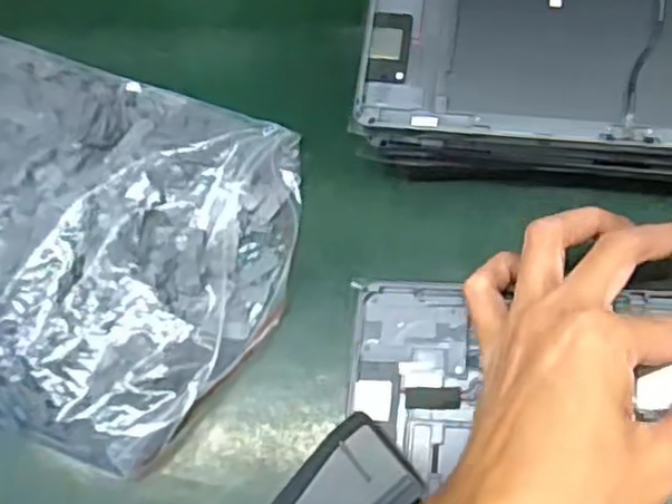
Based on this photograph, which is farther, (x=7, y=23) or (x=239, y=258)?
(x=7, y=23)

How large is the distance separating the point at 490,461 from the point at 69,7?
0.370 meters

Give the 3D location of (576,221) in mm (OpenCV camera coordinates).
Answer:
(103, -13, 308)

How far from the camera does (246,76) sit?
0.439 meters

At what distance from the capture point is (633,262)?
29.6 cm

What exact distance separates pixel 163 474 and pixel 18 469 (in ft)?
0.212

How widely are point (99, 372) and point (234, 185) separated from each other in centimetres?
10.8

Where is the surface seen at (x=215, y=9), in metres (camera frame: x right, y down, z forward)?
(-0.066, -0.142, 0.456)

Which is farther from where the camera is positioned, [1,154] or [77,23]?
[77,23]

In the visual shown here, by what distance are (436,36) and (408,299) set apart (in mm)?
127

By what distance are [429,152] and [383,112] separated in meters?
0.039

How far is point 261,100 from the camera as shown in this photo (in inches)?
16.98

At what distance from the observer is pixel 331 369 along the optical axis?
37.8 centimetres

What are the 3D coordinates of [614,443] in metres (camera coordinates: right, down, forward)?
(0.097, 0.067, 0.250)

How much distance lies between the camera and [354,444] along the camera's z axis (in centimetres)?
24.5

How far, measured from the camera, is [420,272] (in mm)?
383

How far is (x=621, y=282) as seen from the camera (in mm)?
291

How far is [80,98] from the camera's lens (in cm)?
42.5

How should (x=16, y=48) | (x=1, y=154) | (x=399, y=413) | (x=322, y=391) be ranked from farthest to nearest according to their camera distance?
(x=16, y=48) > (x=1, y=154) > (x=322, y=391) > (x=399, y=413)

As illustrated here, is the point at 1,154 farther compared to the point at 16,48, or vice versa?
the point at 16,48

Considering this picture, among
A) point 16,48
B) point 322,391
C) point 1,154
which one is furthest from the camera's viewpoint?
point 16,48

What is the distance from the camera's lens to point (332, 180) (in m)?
0.407

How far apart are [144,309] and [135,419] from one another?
0.165 feet
